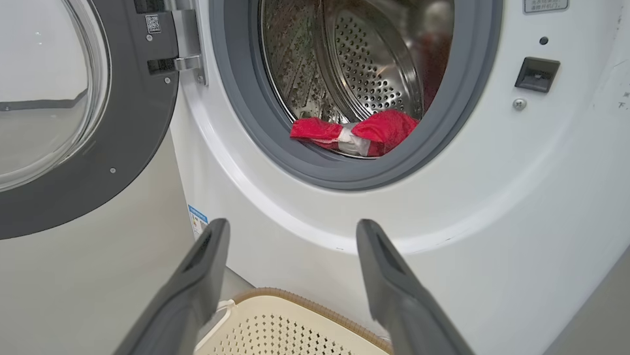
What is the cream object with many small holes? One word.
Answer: Basket
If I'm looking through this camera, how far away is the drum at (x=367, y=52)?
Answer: Around 72.9 cm.
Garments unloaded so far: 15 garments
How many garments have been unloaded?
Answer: 15 garments have been unloaded so far.
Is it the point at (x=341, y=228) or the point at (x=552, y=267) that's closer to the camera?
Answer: The point at (x=552, y=267).
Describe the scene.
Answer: A white front-loading washing machine stands with its round door open, and a red and white cloth item lies at the front of the metal drum. A cream basket with holes sits below the opening. Two dark gripper fingers reach in from the bottom of the view.
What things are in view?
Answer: A washing machine with an open door, a red and white cloth item, a cream basket and two gripper fingers are in view.
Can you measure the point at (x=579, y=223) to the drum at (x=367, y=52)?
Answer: Around 57.0 cm.
